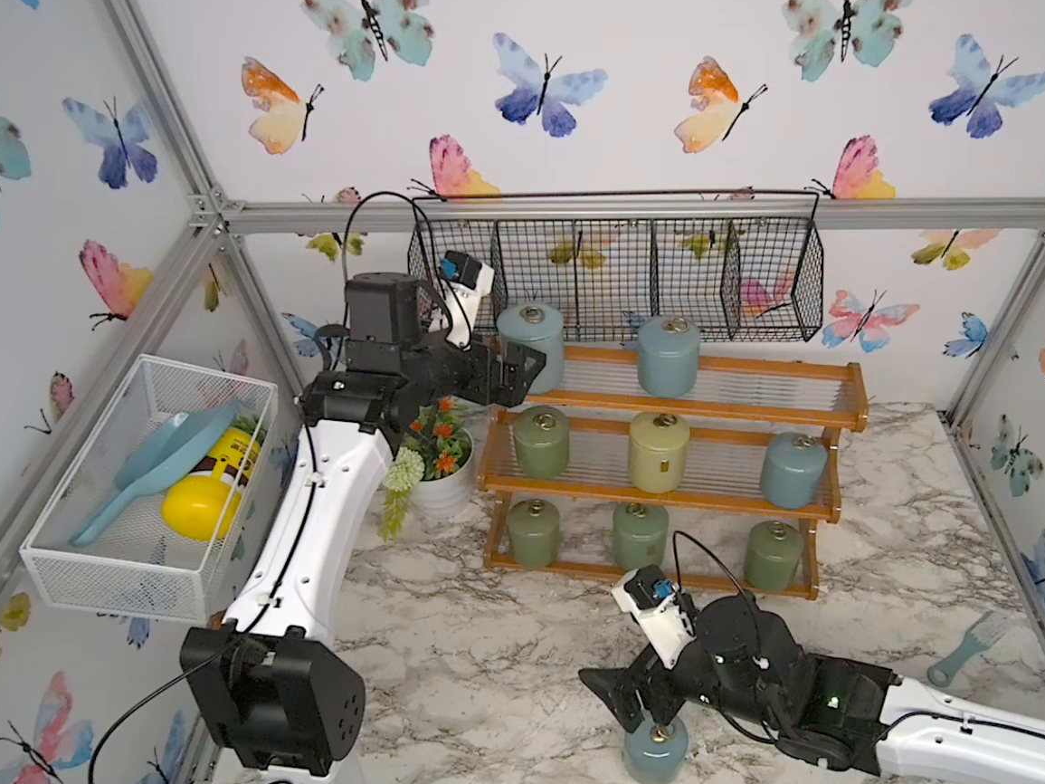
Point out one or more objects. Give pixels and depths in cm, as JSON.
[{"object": "yellow canister", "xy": [658, 439], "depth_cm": 88.1}, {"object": "teal dustpan scoop", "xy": [169, 454], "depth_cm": 68.6}, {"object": "yellow bottle", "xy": [203, 505], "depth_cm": 70.9}]
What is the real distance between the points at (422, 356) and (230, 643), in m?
0.32
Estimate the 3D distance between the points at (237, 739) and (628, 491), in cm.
55.8
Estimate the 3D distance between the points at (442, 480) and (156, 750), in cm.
49.4
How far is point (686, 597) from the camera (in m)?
0.71
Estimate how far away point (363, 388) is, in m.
0.57
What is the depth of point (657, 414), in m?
0.88
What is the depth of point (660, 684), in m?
0.64
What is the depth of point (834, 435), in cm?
93.9
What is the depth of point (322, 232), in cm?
99.3
